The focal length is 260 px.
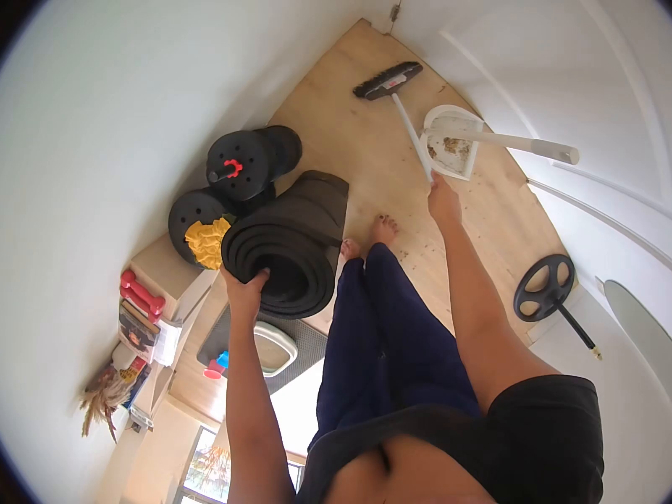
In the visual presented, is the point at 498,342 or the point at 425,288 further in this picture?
the point at 425,288

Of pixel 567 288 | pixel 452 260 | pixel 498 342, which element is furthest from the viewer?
pixel 567 288

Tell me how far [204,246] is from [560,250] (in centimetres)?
151.8

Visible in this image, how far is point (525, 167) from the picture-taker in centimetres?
80.4

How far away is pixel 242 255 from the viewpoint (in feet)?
1.364

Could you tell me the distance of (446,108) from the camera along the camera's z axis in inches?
28.28

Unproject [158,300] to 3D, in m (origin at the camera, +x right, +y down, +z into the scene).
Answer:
(-0.466, 0.123, 0.551)

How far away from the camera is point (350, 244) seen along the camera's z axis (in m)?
1.003

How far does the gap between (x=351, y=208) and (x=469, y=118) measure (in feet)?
1.913

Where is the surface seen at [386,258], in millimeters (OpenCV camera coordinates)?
(179, 21, 909)

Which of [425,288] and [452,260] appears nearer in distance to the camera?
[452,260]

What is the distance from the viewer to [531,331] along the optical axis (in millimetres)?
1215

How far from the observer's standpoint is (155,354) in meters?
0.696

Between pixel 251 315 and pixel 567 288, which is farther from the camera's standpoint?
pixel 567 288

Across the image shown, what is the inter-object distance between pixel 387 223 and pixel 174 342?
0.882 metres

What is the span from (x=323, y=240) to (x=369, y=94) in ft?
1.879

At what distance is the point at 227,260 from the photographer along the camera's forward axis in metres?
0.428

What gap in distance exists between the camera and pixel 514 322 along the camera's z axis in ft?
3.902

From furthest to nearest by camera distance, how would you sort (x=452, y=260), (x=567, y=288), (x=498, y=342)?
(x=567, y=288)
(x=452, y=260)
(x=498, y=342)

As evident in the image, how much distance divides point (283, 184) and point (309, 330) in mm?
723

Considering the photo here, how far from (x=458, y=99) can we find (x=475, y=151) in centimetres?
21.5

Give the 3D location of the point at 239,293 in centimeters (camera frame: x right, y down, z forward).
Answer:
(-16.4, 7.0, 41.3)

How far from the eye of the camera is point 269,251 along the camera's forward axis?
1.344ft
